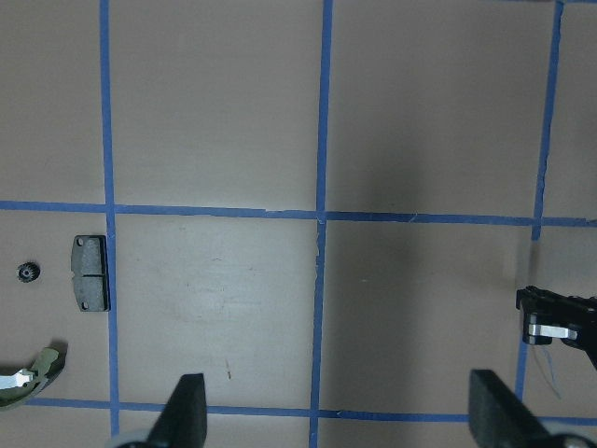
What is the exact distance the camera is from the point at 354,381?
51.3cm

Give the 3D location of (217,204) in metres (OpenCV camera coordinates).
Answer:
(-0.096, -0.021, 0.488)

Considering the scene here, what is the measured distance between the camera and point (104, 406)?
1.713 ft

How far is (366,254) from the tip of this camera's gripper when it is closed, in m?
0.34

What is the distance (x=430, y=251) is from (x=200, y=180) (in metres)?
0.27

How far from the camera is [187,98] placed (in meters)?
0.47

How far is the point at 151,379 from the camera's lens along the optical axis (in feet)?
1.70

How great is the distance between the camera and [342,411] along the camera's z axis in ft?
1.70

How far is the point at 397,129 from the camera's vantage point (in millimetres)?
474

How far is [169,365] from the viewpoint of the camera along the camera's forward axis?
51.4 cm

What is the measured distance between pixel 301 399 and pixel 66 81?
451mm

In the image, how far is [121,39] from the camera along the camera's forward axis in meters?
0.47

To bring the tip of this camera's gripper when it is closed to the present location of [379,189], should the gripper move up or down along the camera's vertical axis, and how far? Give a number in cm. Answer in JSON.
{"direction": "up", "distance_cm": 9.6}

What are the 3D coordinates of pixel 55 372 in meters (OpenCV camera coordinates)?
(-0.290, 0.175, 0.504)

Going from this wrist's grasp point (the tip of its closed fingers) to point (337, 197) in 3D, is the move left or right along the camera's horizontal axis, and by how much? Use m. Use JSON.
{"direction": "right", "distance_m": 0.027}

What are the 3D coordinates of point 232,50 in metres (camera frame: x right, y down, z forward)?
(-0.075, -0.186, 0.466)

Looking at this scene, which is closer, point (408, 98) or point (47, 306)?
point (408, 98)

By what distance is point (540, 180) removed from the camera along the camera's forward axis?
0.48 metres

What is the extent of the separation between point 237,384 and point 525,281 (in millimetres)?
357

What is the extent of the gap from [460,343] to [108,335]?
41.4 centimetres

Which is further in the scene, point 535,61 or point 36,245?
point 36,245

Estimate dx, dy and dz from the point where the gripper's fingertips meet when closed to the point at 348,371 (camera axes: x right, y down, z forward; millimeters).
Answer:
(42, 118, 351)

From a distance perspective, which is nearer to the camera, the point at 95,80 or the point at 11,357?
the point at 95,80

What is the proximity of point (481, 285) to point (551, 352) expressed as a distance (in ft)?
0.39

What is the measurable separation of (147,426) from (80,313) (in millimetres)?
160
